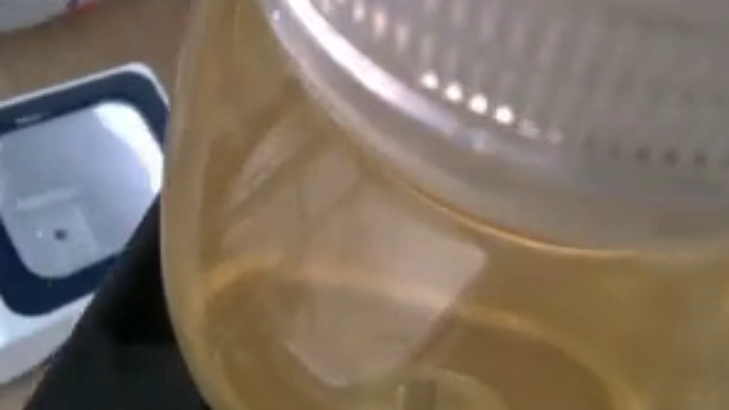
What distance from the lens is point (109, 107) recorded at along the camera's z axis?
1.122ft

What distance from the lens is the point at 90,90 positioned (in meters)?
0.341

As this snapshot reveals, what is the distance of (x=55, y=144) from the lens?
32.8 centimetres

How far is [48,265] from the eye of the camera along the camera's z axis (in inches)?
12.02

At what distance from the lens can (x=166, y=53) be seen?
1.487 feet

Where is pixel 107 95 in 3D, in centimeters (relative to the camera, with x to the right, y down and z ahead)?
(-10.7, -4.6, 34.3)

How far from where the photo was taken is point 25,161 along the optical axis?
32.0 cm

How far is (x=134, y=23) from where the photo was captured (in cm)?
45.2

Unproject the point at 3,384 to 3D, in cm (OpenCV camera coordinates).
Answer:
(-13.6, 6.7, 32.0)

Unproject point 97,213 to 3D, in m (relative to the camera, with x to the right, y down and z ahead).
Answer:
(-0.103, 0.003, 0.322)

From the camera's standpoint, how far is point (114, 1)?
0.452 m

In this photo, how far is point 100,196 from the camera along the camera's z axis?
32.5 centimetres
